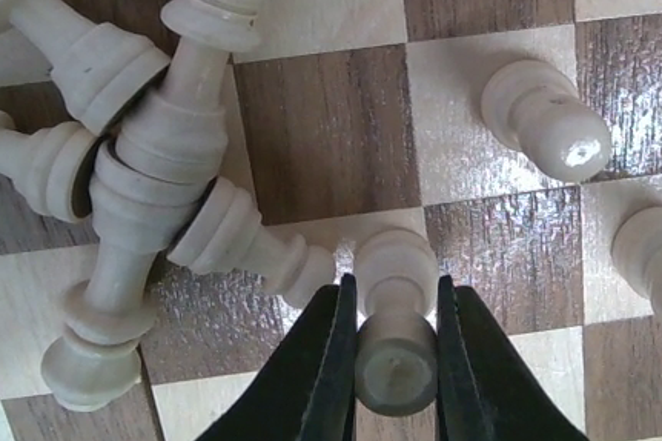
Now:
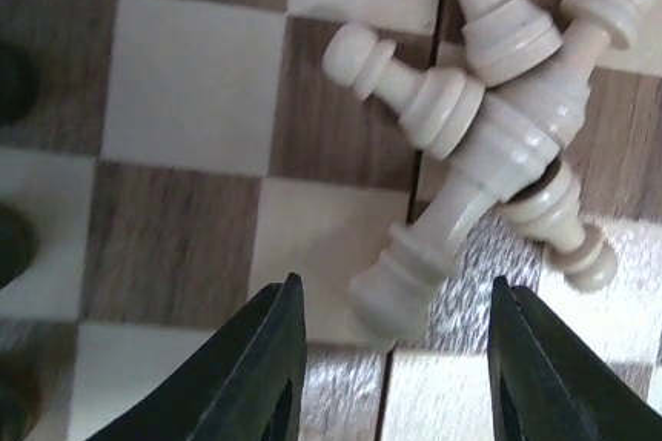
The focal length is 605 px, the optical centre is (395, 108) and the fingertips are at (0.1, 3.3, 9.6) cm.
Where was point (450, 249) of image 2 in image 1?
[124, 308]
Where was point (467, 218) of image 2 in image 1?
[123, 281]
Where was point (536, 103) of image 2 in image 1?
[132, 152]
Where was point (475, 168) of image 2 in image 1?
[103, 230]
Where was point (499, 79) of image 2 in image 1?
[98, 129]
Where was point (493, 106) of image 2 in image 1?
[99, 161]
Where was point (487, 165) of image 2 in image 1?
[110, 227]
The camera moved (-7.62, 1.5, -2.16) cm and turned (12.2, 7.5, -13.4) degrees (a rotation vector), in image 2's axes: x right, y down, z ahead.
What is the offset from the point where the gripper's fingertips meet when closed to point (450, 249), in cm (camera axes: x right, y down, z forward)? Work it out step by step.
Match in image 1: (124, 308)
Lens distortion: small
Without the rotation = (124, 308) rotated by (-12.2, -7.5, 13.4) degrees = (-73, 392)
Shift in x = -73 − 450 = -523 px
Pixels from centre = -73 − 395 = -468 px
Depth = (focal length × move right − pixels from centre × move ahead) ÷ shift = (605 × (-7.62) − (-468) × (-2.16)) ÷ (-523) = (-4610.1 − 1010.88) ÷ (-523) = -5620.98 ÷ (-523) = 10.7 cm
Right of the camera = (x − centre x) × depth ÷ focal length = (450 − 395) × 10.7 ÷ 605 = 1.0 cm
Down from the camera = (y − centre y) × depth ÷ focal length = (249 − 108) × 10.7 ÷ 605 = 2.5 cm
Offset = (right, down, depth) − fingertips = (1.0, 2.5, 10.7) − (0.1, 3.3, 9.6) = (0.9, -0.8, 1.1) cm
Would closing now pinch that exact spot? maybe
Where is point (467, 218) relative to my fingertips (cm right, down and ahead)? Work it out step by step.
Match in image 1: (123, 281)
Lens distortion: small
Without the rotation = (123, 281) rotated by (-12.2, -7.5, 13.4) degrees = (-62, 359)
Shift in x = -62 − 467 = -529 px
Pixels from centre = -62 − 395 = -457 px
Depth = (focal length × move right − pixels from centre × move ahead) ÷ shift = (605 × (-7.62) − (-457) × (-2.16)) ÷ (-529) = (-4610.1 − 987.12) ÷ (-529) = -5597.22 ÷ (-529) = 10.6 cm
Right of the camera = (x − centre x) × depth ÷ focal length = (467 − 395) × 10.6 ÷ 605 = 1.3 cm
Down from the camera = (y − centre y) × depth ÷ focal length = (218 − 108) × 10.6 ÷ 605 = 1.9 cm
Offset = (right, down, depth) − fingertips = (1.3, 1.9, 10.6) − (0.1, 3.3, 9.6) = (1.2, -1.4, 1.0) cm
Would closing now pinch that exact spot? no
